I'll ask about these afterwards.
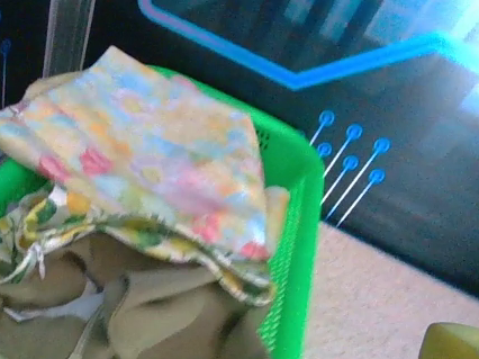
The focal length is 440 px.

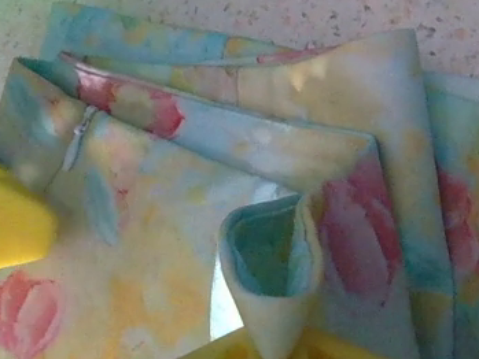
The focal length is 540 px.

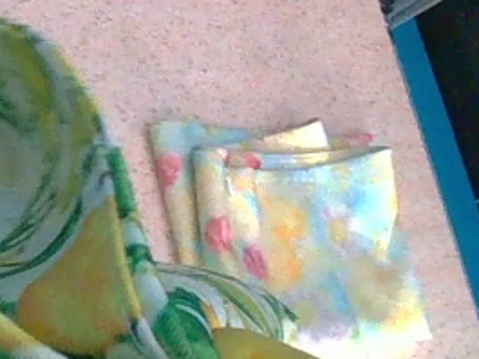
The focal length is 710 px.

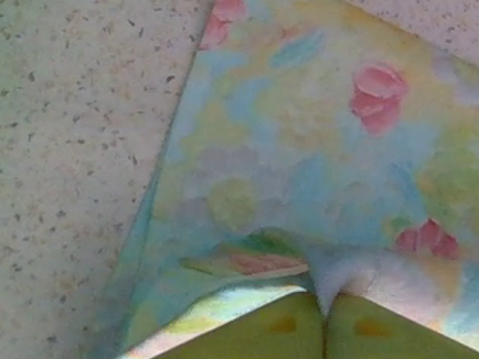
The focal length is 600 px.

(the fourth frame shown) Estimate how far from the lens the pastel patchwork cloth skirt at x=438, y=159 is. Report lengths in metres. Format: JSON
{"result_m": 0.293}
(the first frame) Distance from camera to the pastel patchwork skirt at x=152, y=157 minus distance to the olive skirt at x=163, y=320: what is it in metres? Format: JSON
{"result_m": 0.147}
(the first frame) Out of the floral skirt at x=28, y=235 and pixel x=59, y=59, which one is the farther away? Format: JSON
{"result": "pixel x=59, y=59"}
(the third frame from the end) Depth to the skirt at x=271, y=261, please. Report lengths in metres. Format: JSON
{"result_m": 0.113}
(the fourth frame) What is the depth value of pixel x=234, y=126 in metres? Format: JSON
{"result_m": 0.279}
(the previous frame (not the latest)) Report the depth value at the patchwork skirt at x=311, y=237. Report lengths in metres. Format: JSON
{"result_m": 0.578}
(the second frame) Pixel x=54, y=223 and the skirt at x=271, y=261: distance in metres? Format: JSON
{"result_m": 0.103}
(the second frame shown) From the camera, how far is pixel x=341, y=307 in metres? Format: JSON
{"result_m": 0.127}
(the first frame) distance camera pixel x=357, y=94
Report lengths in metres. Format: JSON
{"result_m": 0.519}
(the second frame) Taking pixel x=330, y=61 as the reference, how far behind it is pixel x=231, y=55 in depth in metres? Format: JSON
{"result_m": 0.039}
